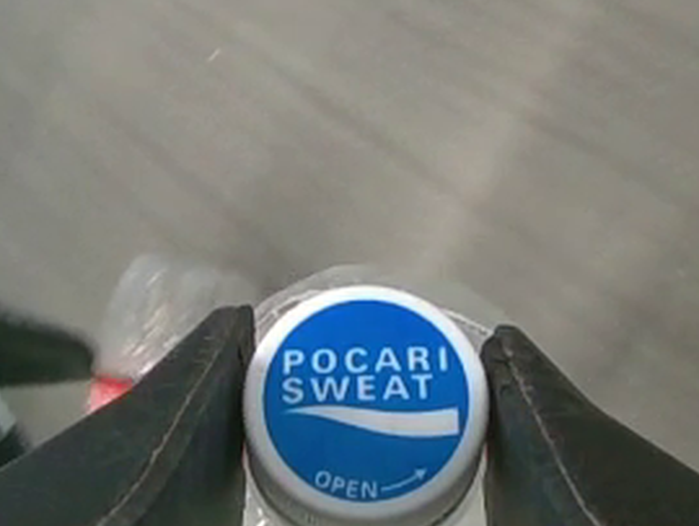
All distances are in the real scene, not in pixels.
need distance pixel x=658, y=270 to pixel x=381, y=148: 12.5 cm
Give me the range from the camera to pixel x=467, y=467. 11.8 cm
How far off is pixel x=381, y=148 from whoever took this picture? 41.1 cm
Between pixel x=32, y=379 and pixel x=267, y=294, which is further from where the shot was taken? pixel x=267, y=294
